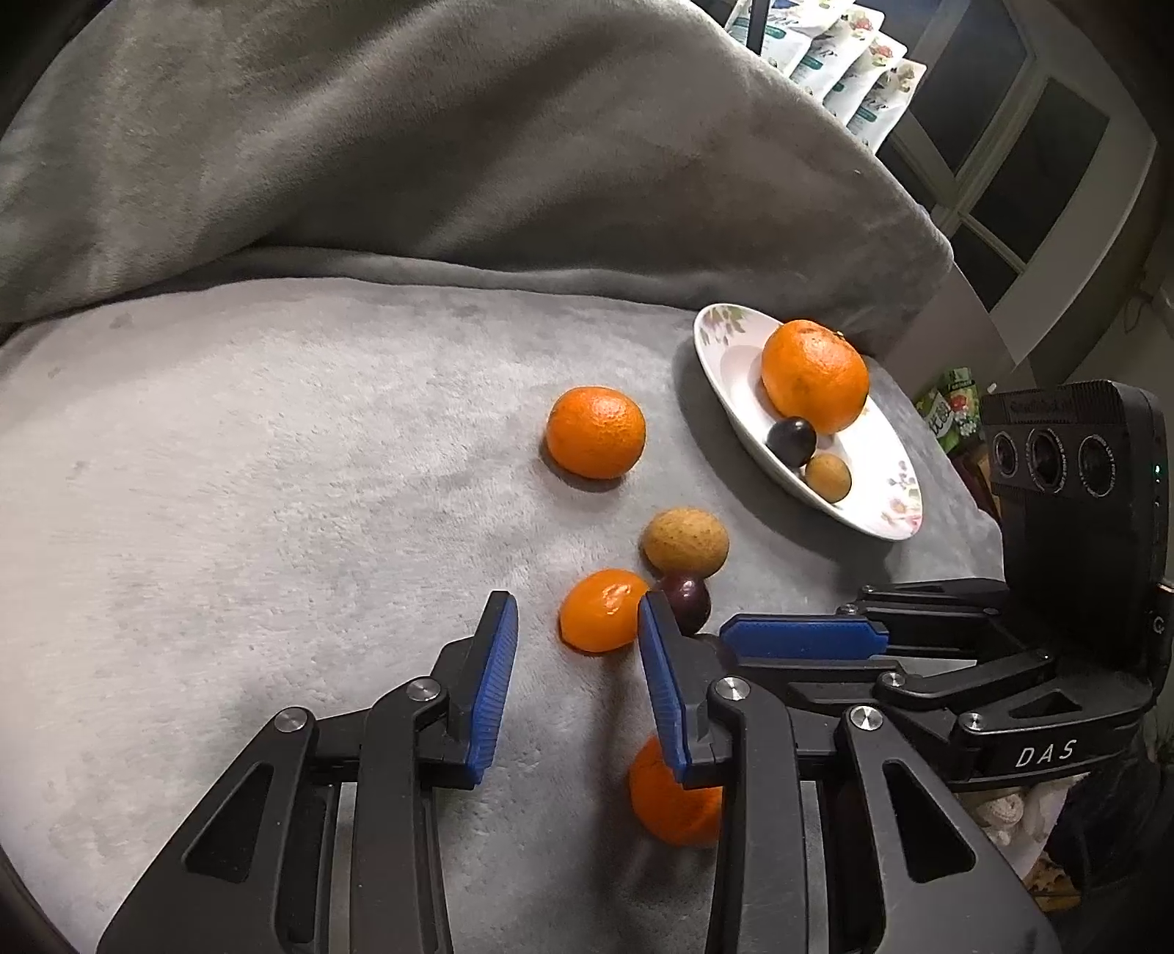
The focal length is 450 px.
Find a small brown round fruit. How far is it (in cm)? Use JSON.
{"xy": [825, 472], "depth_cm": 21.0}
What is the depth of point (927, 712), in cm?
7.4
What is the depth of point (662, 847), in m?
0.099
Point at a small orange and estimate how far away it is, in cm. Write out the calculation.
Location: (593, 425)
Edges: (548, 420), (644, 444)
Size in pixels = sqrt((644 - 548)**2 + (444 - 420)**2) = 99 px
True size ~ 3.6 cm
Distance from the camera = focal length * true size / size in pixels = 450 * 3.6 / 99 = 16.4 cm
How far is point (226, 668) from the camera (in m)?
0.086
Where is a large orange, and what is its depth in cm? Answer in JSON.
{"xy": [813, 376], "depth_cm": 22.1}
